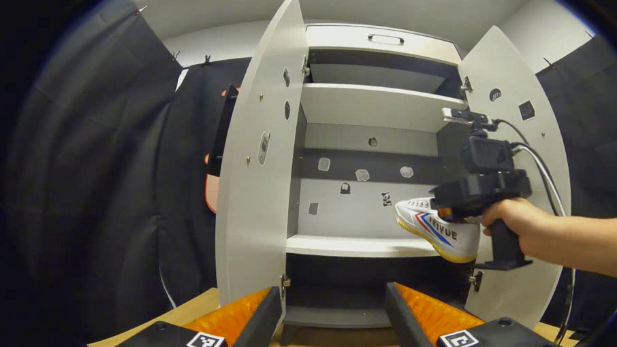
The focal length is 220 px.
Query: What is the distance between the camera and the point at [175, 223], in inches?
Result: Approximately 34 in.
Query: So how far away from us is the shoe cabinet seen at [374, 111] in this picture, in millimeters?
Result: Approximately 599 mm.
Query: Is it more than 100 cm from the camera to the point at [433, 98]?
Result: No.
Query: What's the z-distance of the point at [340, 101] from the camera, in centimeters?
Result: Approximately 57 cm.
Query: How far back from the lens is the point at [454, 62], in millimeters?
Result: Approximately 475 mm.
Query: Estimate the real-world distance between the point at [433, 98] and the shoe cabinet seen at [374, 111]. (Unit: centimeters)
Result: Approximately 18 cm.
